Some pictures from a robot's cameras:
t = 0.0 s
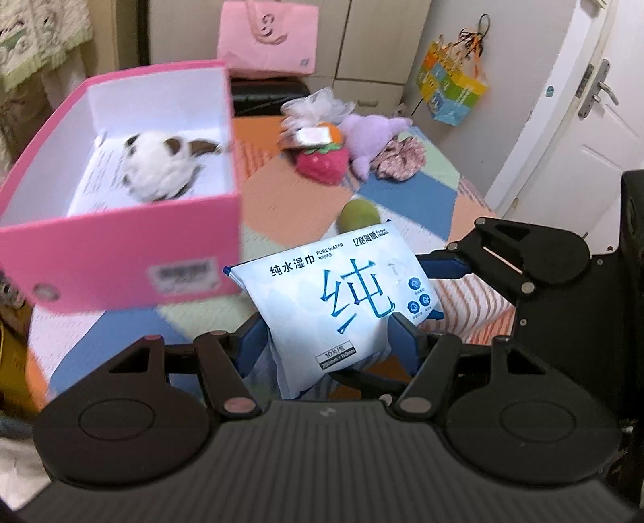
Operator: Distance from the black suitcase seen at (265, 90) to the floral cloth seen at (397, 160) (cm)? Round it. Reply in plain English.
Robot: Somewhere around 67 cm.
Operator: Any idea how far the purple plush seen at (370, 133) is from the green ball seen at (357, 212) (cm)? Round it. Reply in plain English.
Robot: ~13 cm
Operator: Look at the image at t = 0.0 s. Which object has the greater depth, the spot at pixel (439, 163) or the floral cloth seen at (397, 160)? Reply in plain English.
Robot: the spot at pixel (439, 163)
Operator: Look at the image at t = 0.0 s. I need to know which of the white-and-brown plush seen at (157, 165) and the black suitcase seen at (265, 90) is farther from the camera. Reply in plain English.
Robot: My answer is the black suitcase.
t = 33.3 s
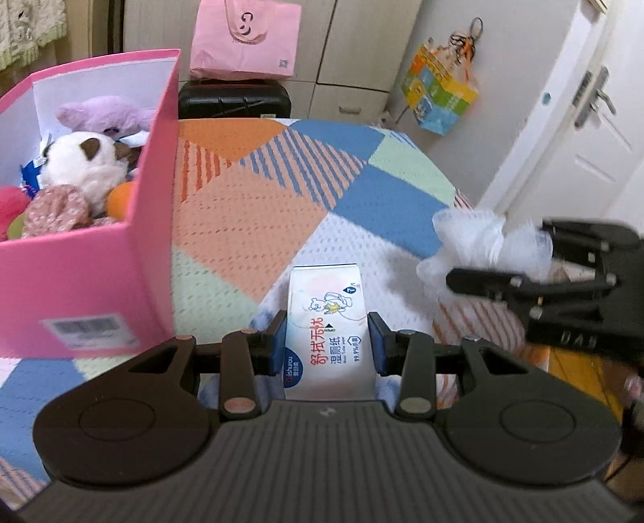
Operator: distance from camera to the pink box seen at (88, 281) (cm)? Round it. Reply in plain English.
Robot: Approximately 9 cm.
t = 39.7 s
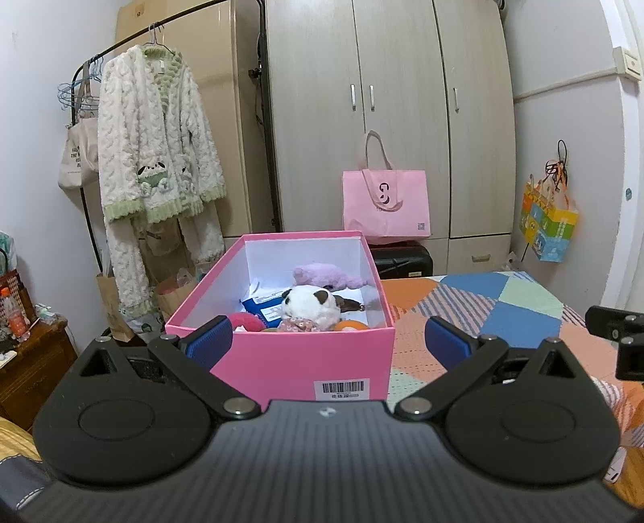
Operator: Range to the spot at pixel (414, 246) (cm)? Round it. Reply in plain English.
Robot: About 111 cm.
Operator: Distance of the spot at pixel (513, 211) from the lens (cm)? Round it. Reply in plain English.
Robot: I'd say 121 cm.
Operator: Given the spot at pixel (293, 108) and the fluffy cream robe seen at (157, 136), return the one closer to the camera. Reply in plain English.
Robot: Should be the fluffy cream robe seen at (157, 136).
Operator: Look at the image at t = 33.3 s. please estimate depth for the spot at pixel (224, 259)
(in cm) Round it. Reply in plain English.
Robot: 23 cm, roughly.
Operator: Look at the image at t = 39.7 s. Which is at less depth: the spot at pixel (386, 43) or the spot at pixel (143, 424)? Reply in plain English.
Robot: It looks like the spot at pixel (143, 424) is nearer.
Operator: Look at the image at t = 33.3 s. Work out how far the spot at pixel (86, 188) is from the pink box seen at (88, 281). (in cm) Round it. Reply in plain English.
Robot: approx 13 cm
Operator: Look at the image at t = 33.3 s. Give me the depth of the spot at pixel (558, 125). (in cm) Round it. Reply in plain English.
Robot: That's 62 cm.
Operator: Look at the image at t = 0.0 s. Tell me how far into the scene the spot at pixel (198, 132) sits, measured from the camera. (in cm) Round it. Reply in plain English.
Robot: Roughly 39 cm.
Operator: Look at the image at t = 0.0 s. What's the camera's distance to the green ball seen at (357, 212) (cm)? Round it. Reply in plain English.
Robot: Looks like 30 cm.
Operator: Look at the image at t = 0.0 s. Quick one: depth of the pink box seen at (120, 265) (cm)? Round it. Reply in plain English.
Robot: Its depth is about 17 cm.
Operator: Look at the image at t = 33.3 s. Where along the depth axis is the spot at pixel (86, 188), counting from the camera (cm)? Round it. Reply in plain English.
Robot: 17 cm or so.
